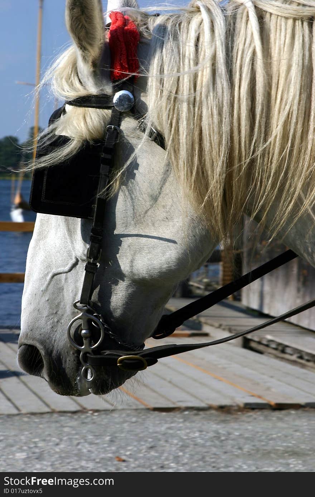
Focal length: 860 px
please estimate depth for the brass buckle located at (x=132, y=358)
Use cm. 159.8 centimeters
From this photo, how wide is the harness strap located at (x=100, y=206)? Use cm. 1.6 centimeters
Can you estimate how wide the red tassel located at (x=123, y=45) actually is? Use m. 0.049 meters
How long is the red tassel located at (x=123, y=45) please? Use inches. 4.5 inches
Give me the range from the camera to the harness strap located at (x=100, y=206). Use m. 1.530 meters
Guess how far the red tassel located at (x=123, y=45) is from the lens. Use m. 1.495 meters
